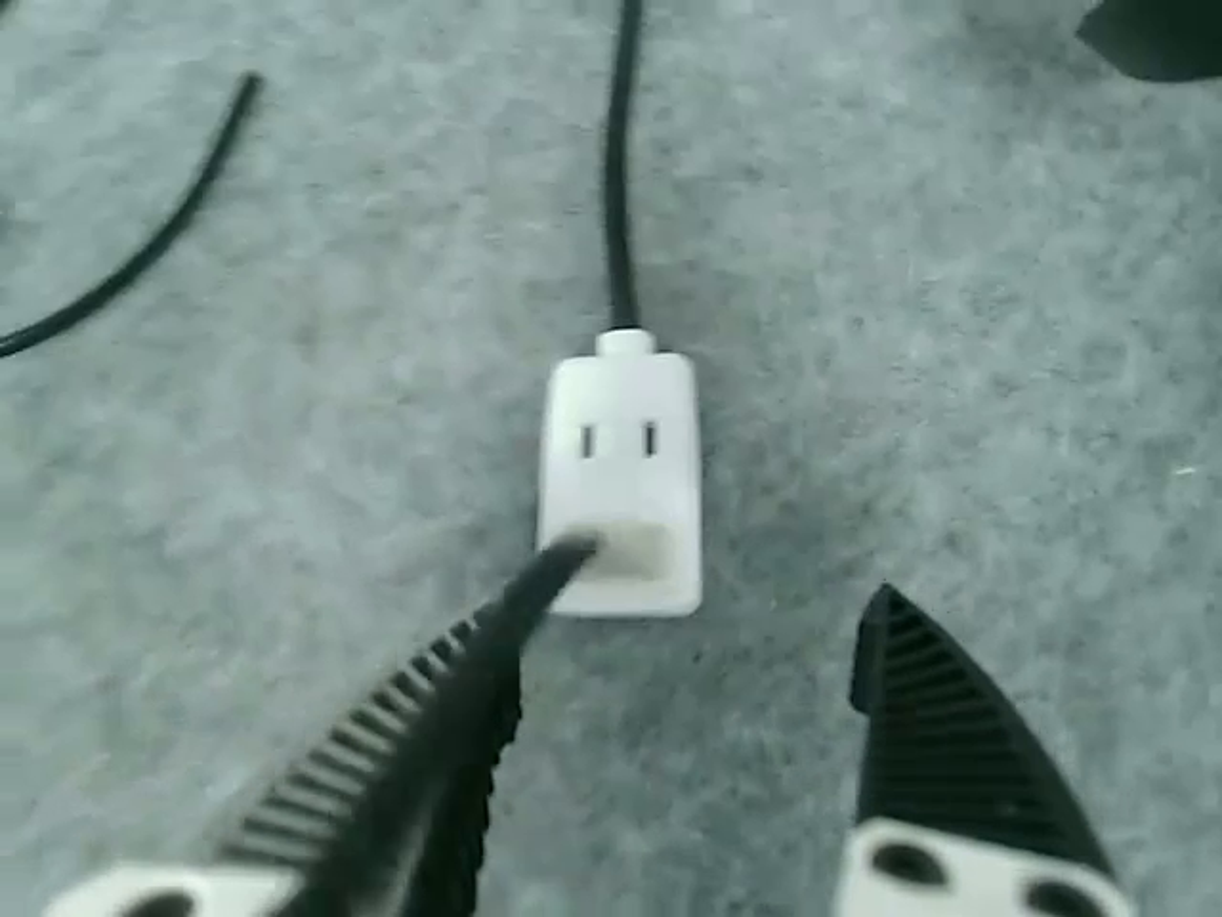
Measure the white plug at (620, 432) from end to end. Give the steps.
Actual span ≈ 5.8 cm
Endpoints: (620, 331), (620, 616)
Span in pixels = 616 − 331 = 285 px
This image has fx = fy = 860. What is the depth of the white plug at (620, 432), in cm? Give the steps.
Distance = focal length × actual span / span in pixels = 860 × 5.8 / 285 = 17.5 cm
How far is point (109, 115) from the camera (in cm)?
22.5
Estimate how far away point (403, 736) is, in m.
0.09
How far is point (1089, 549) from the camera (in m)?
0.17
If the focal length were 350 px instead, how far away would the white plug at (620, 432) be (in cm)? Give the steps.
Distance = focal length × actual span / span in pixels = 350 × 5.8 / 285 = 7.1 cm
